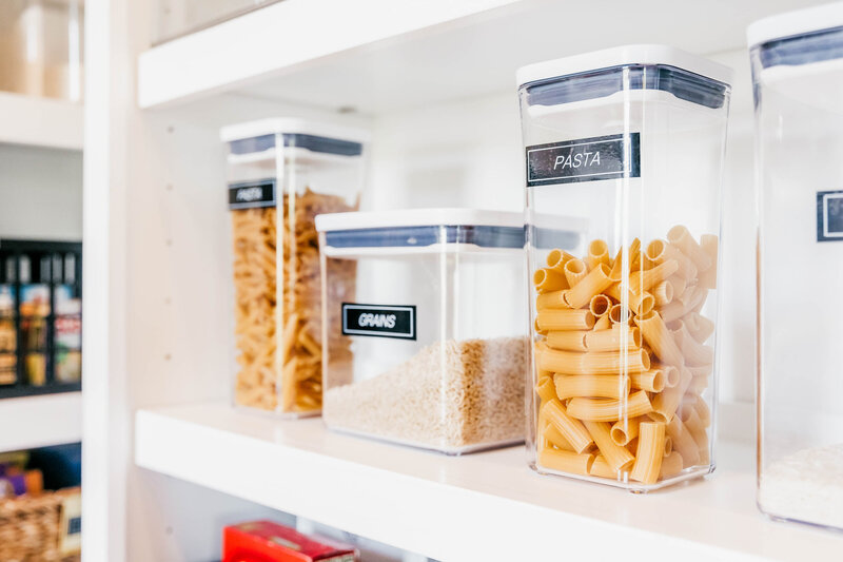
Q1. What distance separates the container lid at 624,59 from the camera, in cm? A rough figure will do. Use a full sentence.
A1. The depth of the container lid at 624,59 is 70 cm.

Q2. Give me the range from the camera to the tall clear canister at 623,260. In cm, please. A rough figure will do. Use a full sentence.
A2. Measured from the camera, the tall clear canister at 623,260 is 70 cm away.

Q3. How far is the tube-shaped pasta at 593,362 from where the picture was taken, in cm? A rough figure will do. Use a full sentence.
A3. By my estimate, the tube-shaped pasta at 593,362 is 71 cm from the camera.

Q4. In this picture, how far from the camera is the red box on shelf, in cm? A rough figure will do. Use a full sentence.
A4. The red box on shelf sits 97 cm from the camera.

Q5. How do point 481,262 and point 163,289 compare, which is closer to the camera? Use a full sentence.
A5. Out of point 481,262 and point 163,289, closest to the camera is point 481,262.

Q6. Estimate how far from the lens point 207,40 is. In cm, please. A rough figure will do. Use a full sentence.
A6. Point 207,40 is at a depth of 93 cm.

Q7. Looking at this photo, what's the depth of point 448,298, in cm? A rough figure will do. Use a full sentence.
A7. Point 448,298 lies at roughly 83 cm from the camera.

